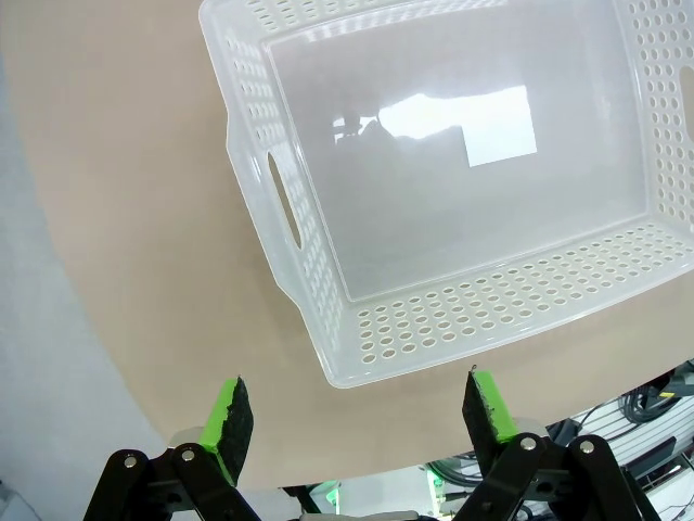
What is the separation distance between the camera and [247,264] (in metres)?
0.268

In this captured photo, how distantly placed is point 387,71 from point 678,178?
0.746 ft

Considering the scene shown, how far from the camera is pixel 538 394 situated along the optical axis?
314 mm

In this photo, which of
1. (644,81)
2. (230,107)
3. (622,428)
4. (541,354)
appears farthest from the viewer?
(622,428)

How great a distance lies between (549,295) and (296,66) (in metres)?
0.210

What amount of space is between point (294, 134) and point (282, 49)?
0.055 meters

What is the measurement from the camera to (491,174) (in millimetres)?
244

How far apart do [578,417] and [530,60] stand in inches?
21.37

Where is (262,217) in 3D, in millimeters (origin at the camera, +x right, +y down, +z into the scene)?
(-39, -23, 181)

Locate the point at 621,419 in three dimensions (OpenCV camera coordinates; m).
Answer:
(0.486, 0.270, 0.533)

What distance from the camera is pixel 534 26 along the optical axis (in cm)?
20.5

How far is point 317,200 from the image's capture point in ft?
0.822

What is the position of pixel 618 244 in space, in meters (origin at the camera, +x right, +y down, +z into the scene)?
(0.202, -0.016, 0.242)

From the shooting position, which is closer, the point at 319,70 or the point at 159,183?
the point at 319,70

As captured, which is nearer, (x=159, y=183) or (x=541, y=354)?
(x=159, y=183)

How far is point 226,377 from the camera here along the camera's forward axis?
0.304m

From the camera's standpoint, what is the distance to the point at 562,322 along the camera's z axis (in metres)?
0.200

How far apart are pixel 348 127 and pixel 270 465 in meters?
0.310

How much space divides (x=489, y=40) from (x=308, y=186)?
15.3 cm

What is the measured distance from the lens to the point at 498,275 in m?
0.260

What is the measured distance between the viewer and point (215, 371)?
0.303m

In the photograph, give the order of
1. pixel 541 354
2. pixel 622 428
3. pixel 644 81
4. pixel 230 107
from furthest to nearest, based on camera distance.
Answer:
pixel 622 428, pixel 541 354, pixel 644 81, pixel 230 107

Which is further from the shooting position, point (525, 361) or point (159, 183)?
point (525, 361)
